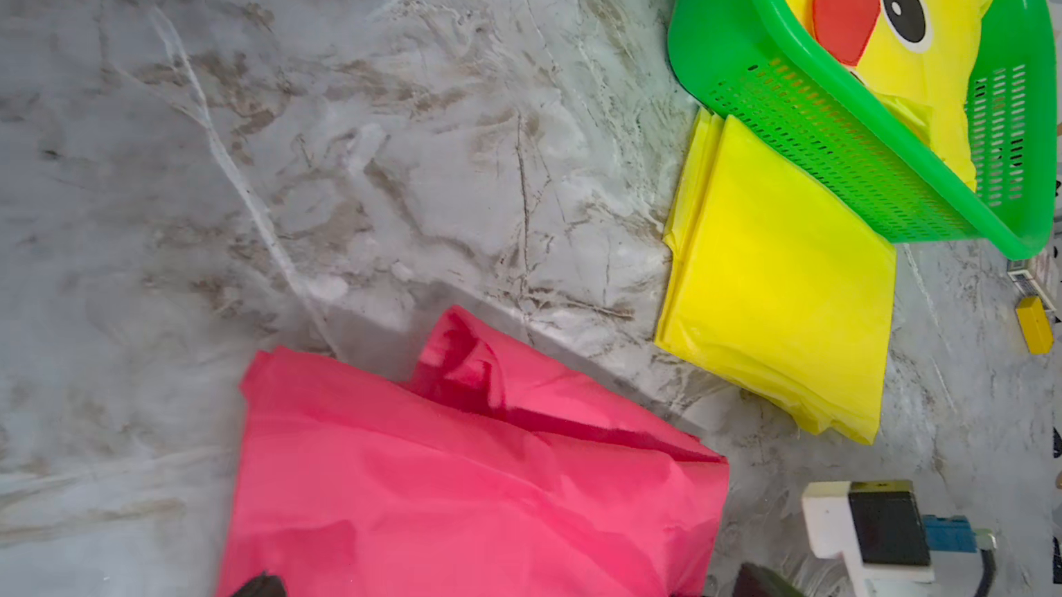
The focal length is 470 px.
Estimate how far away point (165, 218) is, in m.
0.197
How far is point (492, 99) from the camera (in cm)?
27.1
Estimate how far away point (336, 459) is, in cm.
18.7
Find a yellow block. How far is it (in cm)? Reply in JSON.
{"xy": [1034, 321], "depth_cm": 54.3}
